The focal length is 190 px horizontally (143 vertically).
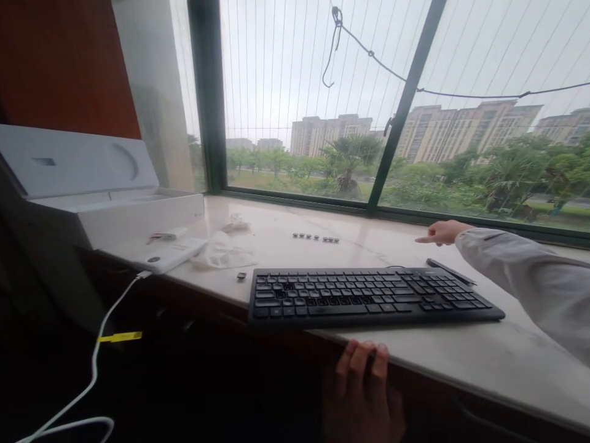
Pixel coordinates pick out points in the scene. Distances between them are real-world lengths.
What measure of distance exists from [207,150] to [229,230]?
0.784 meters

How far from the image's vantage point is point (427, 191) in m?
4.546

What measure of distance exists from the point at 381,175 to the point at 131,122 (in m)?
0.939

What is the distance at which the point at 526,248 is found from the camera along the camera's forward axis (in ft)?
0.925

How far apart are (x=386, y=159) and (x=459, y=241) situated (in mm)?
563

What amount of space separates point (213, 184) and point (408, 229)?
3.599ft

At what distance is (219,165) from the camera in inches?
44.01

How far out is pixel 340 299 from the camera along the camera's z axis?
0.323m

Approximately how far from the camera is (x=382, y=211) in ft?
2.850

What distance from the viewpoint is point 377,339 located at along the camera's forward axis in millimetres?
262

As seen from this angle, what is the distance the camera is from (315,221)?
30.72 inches

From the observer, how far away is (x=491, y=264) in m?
0.307

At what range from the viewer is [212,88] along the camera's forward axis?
0.923 meters

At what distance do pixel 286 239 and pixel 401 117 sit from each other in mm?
705

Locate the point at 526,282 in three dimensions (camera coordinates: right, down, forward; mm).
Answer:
(322, 111, 267)

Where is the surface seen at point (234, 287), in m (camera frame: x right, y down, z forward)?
(-0.113, 0.162, 0.352)

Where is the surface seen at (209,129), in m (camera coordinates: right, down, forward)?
(-0.456, -0.646, 1.008)

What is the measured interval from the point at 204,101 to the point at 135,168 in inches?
24.70
